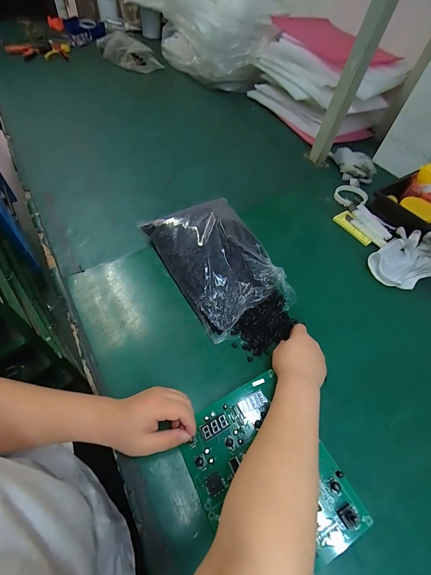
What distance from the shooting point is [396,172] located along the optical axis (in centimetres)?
88.9

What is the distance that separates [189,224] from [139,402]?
334 mm

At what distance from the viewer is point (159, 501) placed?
12.55 inches

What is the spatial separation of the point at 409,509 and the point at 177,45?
5.987 ft

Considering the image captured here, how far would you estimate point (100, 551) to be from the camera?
0.306 metres

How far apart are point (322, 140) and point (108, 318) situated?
31.72 inches

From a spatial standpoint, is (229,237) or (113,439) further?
(229,237)

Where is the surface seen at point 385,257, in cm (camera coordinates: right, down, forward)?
(37.1, -6.5, 56.9)

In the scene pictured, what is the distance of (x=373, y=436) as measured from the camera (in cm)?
37.6

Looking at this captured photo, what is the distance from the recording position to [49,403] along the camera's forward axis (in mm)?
316

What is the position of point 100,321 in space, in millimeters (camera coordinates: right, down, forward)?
(-197, 58, 445)

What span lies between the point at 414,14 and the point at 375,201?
58.7cm

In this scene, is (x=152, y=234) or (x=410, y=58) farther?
(x=410, y=58)

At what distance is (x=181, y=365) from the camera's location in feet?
1.376

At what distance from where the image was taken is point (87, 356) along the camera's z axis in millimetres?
418

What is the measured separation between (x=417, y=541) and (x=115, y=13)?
2629 millimetres

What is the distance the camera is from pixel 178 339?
1.472 ft

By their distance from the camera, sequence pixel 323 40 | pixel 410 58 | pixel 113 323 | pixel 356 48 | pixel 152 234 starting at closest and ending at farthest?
1. pixel 113 323
2. pixel 152 234
3. pixel 356 48
4. pixel 410 58
5. pixel 323 40

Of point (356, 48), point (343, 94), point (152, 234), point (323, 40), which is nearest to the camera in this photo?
point (152, 234)

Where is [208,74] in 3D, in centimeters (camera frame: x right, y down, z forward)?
(-2.9, -89.9, 110.0)

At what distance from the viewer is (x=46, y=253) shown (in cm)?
53.0

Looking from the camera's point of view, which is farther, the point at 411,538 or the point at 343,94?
the point at 343,94

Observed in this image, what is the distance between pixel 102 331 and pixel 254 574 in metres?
0.357
